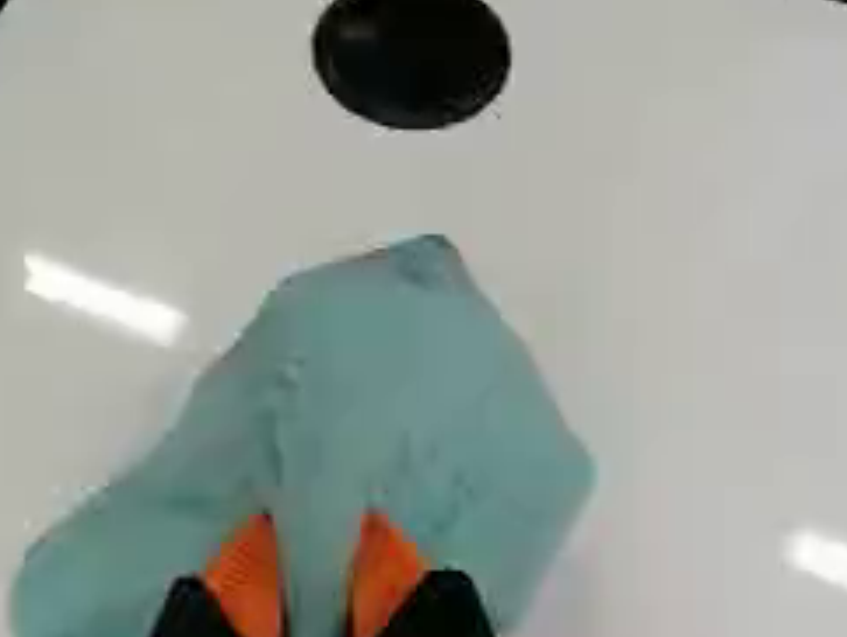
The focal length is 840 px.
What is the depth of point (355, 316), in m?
0.177
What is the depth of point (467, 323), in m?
0.184
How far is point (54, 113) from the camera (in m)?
0.356
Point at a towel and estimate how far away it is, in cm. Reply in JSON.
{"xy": [383, 411], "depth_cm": 17.0}
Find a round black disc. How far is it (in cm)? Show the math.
Location: (411, 50)
Endpoints: (313, 52), (509, 52)
Apparent size = 509 - 313 = 196 px
True size ≈ 8.6 cm
Depth = focal length × true size / apparent size = 840 × 8.6 / 196 = 36.9 cm
